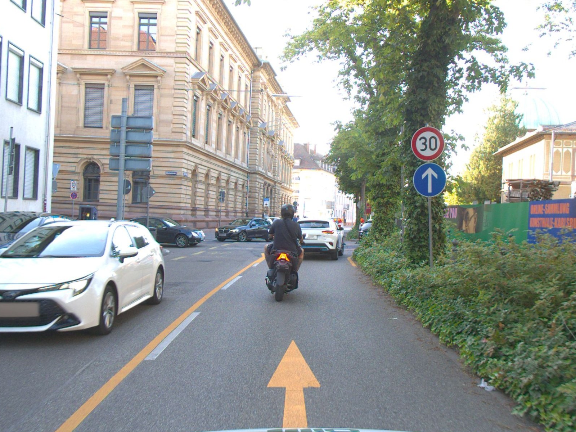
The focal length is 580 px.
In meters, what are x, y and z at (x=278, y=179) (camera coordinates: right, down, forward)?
(-1.15, -4.35, 72.49)

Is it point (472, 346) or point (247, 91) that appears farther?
point (247, 91)

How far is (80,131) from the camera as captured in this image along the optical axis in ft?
124

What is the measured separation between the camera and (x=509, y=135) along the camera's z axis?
73.6 m

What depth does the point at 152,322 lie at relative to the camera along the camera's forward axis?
27.3ft

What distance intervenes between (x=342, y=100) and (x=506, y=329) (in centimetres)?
1902

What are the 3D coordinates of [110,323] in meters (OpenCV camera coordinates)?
(-2.37, 1.36, 7.74)

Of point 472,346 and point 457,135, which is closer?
point 472,346

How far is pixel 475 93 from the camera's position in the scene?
12.3 metres

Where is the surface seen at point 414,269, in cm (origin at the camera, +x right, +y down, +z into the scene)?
(217, 87, 1000)

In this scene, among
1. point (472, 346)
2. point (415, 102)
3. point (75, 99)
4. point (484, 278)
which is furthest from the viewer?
point (75, 99)

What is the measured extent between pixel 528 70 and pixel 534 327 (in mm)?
7818

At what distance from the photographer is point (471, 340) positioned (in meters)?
6.58

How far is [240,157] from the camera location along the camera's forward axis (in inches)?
2171

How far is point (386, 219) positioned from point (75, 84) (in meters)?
25.9

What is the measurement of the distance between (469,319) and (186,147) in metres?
32.4

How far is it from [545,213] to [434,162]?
4159mm

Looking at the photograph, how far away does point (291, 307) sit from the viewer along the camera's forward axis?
9833 mm

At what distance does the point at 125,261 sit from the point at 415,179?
17.5 ft

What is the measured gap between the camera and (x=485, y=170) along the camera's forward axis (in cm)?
7363

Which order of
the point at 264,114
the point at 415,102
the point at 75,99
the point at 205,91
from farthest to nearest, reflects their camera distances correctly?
the point at 264,114 → the point at 205,91 → the point at 75,99 → the point at 415,102

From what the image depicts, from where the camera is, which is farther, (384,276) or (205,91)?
(205,91)

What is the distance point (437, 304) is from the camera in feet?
27.0
